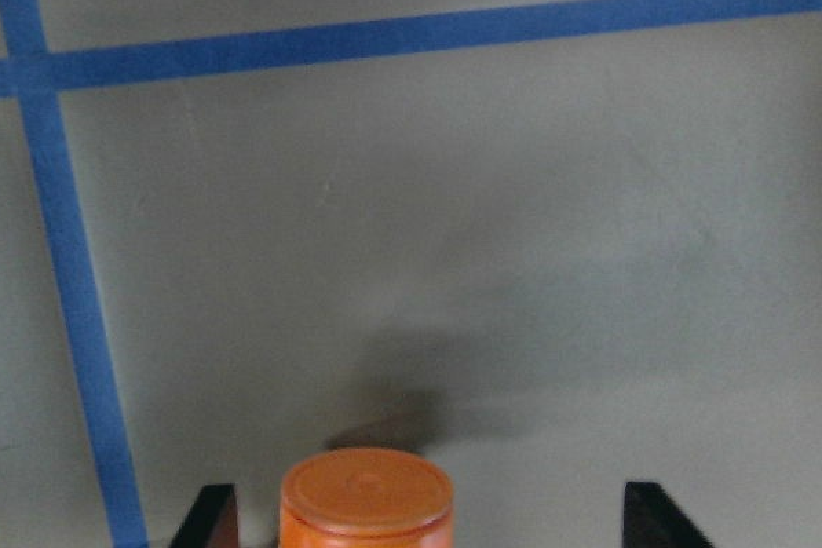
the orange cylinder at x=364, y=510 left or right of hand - Left.
